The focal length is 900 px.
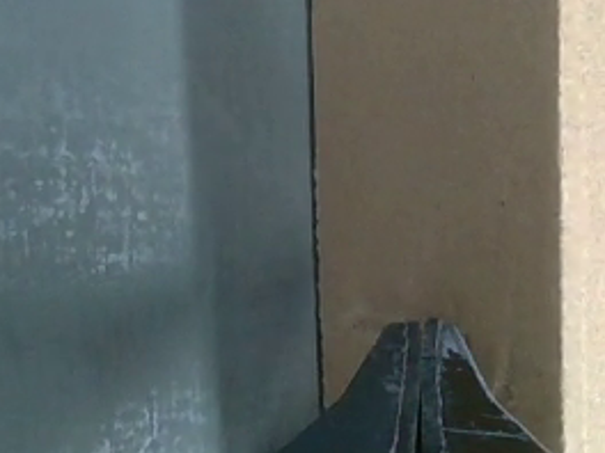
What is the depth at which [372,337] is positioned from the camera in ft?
0.541

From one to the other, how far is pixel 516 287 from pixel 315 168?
0.049 meters

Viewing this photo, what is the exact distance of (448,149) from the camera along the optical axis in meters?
0.153

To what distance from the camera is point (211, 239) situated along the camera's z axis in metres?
0.164

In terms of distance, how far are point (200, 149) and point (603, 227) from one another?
0.072 meters

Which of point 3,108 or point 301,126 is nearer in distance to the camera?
point 3,108

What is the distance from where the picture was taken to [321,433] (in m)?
0.097

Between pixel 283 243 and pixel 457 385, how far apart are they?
6.9cm

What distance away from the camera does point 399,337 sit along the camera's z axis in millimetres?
135

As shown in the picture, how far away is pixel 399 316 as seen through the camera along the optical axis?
0.160 metres

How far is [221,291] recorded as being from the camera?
166mm

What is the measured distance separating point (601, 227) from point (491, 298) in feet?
0.075

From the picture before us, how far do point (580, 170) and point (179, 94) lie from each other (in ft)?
0.229

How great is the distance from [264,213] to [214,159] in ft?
0.049

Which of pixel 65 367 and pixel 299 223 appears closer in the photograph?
pixel 65 367

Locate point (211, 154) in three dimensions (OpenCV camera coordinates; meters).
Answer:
(-0.016, -0.013, 0.163)

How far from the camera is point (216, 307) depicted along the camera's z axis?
0.543 feet

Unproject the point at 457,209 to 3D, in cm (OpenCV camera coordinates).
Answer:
(2.7, -0.3, 15.2)

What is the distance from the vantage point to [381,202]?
0.537ft

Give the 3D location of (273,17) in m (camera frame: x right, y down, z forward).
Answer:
(-0.005, -0.039, 0.169)
